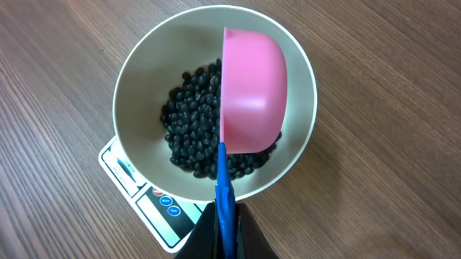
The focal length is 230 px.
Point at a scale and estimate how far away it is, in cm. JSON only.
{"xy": [168, 215], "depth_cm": 25.7}
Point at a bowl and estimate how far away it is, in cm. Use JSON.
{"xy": [180, 47], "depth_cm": 23.1}
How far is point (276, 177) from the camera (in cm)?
16.8
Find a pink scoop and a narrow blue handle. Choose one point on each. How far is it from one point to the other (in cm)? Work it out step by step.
Pink scoop: at (253, 80), depth ≈ 12.4 cm
Narrow blue handle: at (225, 190), depth ≈ 8.1 cm
Difference in the image plane ≈ 4.9 cm
Depth difference = 12.4 - 8.1 = 4.3 cm
Straight-line distance = √(difference in the image plane² + depth difference²) = √(4.9² + 4.3²) = 6.5 cm
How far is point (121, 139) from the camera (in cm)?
19.2
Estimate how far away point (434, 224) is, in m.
0.236
